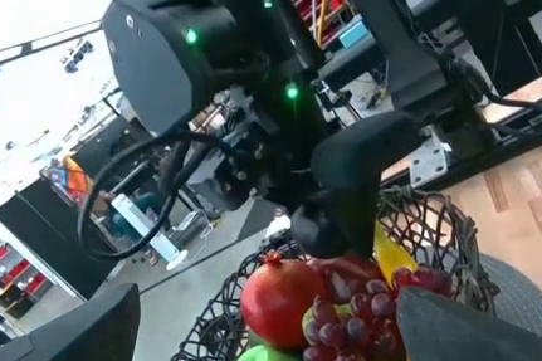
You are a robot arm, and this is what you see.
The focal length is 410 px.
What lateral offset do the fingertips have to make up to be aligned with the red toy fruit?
About 0.027 m right, I think.
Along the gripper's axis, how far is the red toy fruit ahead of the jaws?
The red toy fruit: 0.215 m.
